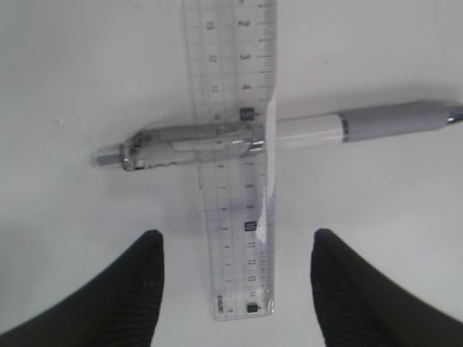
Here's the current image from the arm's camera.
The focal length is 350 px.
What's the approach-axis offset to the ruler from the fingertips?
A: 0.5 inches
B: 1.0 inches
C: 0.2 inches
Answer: B
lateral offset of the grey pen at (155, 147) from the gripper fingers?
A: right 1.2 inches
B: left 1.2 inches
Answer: B
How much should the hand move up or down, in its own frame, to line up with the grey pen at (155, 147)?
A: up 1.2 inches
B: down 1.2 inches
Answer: A
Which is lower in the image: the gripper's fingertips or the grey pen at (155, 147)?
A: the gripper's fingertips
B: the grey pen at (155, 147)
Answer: A
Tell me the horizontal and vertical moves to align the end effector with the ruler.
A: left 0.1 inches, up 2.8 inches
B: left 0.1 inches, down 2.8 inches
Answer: A
